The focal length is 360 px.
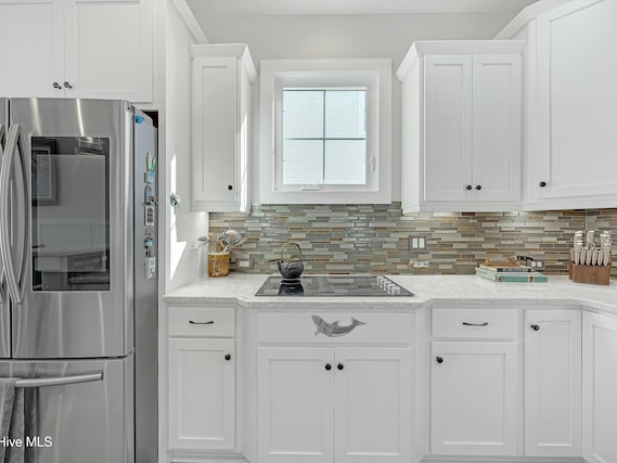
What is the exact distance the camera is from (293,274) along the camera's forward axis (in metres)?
2.16

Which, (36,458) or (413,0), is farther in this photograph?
(413,0)

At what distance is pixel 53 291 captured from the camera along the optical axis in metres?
1.53

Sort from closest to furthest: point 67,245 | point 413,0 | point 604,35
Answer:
1. point 67,245
2. point 604,35
3. point 413,0

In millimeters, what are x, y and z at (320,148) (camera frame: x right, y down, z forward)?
(82, -586, 2559)

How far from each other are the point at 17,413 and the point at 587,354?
2.57 meters

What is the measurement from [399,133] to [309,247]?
3.32 feet

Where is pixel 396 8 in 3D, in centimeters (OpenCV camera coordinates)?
(60, -153, 250)

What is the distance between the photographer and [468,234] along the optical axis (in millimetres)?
2544

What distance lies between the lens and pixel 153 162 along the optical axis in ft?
5.93

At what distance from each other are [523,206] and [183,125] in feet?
6.73

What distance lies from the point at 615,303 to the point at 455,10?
207cm

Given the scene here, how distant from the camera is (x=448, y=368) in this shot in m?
1.81

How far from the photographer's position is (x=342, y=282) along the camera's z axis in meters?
2.28

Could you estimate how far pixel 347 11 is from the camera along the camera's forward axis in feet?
8.28

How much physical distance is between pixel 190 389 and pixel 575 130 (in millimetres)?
2439

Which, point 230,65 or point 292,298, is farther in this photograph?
point 230,65

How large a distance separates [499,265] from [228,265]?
1.77 metres

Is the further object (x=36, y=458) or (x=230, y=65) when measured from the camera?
(x=230, y=65)

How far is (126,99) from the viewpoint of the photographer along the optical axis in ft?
5.94

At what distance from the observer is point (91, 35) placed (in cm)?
180

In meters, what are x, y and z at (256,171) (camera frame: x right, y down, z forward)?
(-0.37, -0.42, 2.54)

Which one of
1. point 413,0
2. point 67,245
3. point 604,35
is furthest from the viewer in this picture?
point 413,0
